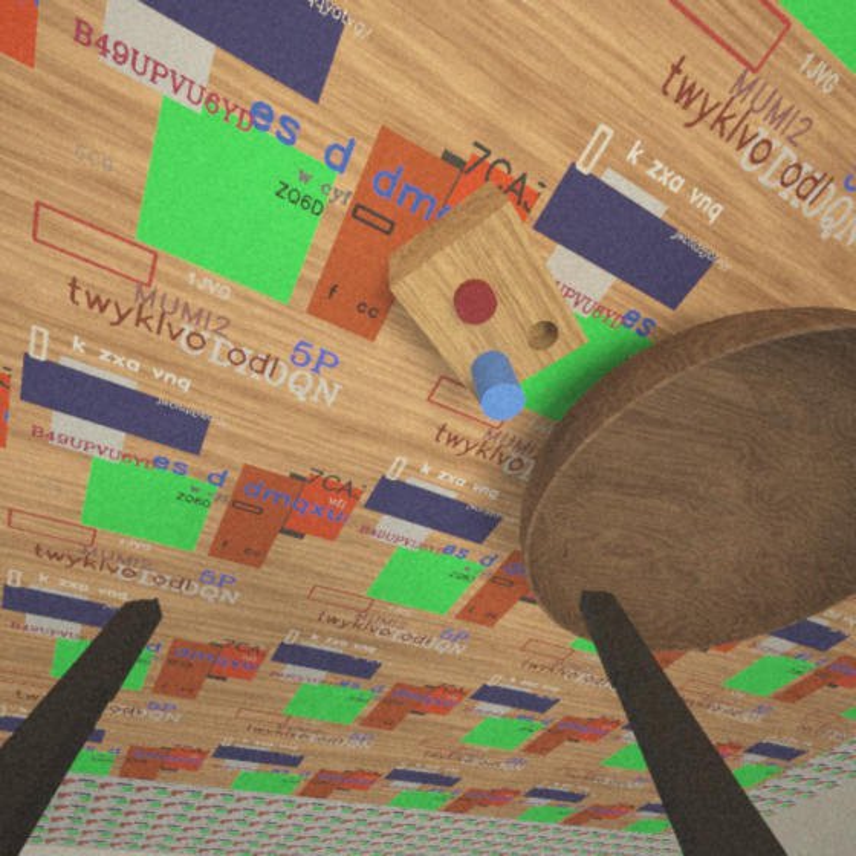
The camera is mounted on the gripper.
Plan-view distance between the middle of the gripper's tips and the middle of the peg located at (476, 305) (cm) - 4.9 centimetres
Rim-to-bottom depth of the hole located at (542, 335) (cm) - 1.4 centimetres
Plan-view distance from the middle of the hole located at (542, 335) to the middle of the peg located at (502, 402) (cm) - 2.7 centimetres
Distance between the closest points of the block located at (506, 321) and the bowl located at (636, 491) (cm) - 1.8 centimetres
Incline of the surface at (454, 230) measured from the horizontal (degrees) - 90 deg
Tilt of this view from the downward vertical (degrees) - 36 deg
